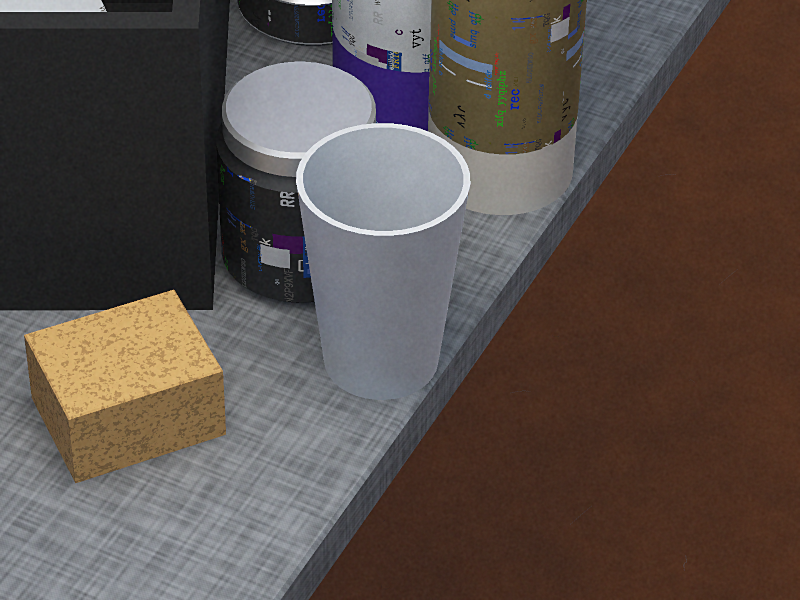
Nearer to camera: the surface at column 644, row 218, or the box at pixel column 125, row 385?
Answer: The box at pixel column 125, row 385 sits closer.
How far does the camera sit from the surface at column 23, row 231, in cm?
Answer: About 117.7 centimeters from the camera.
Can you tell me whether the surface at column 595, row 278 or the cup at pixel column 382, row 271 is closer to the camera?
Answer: The cup at pixel column 382, row 271, I think.
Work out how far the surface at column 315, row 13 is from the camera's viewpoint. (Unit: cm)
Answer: The depth is 135.0 centimeters.
